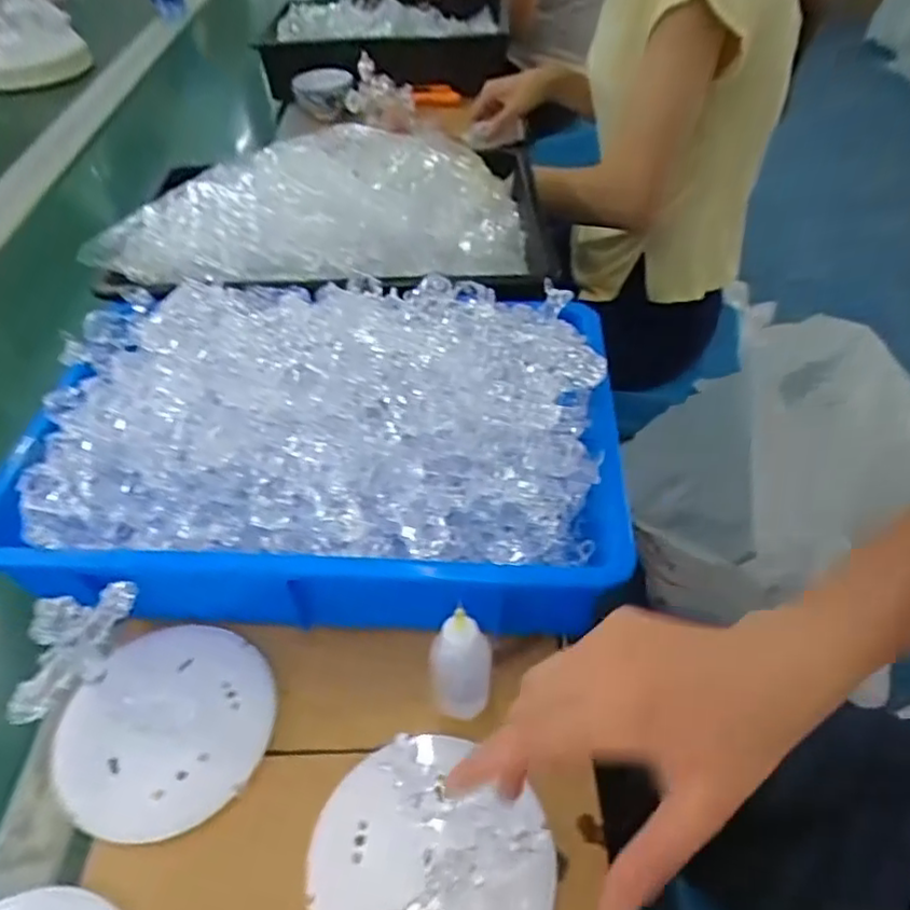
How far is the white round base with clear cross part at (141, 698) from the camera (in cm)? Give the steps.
Edges: (6, 714), (276, 712)
Actual size ≈ 15.3 cm
Size in pixels = √((276 - 6)² + (714 - 712)²) = 270 px
Focal length ≈ 680 px
Distance from the camera = focal length · actual size / size in pixels = 680 · 15.3 / 270 = 38.5 cm
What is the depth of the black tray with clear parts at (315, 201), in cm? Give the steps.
Edges: (78, 253), (556, 256)
Actual size ≈ 43.9 cm
Size in pixels = √((556 - 78)² + (256 - 253)²) = 478 px
Distance from the camera = focal length · actual size / size in pixels = 680 · 43.9 / 478 = 62.5 cm
